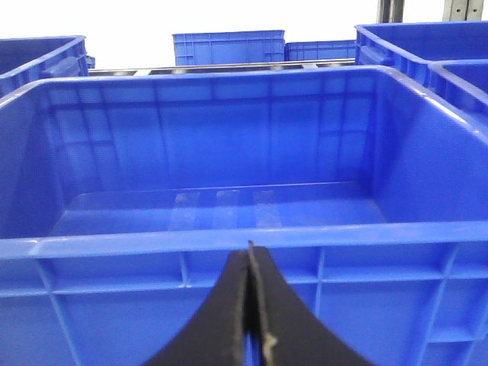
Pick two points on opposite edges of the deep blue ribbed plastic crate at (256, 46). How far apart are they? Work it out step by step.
Actual size: about 35.4 cm
Opposite edges: (174, 50), (284, 45)
Size in the image = sqrt((284 - 174)^2 + (50 - 45)^2) = 110 px
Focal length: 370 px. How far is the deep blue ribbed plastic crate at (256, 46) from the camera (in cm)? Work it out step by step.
Distance from the camera = focal length * actual size / size in the image = 370 * 35.4 / 110 = 119.1 cm
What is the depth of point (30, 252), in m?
0.17
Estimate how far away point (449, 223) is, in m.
0.18
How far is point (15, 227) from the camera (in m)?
0.37
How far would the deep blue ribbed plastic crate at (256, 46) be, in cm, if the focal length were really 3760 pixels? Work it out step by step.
Distance from the camera = focal length * actual size / size in the image = 3760 * 35.4 / 110 = 1210.0 cm
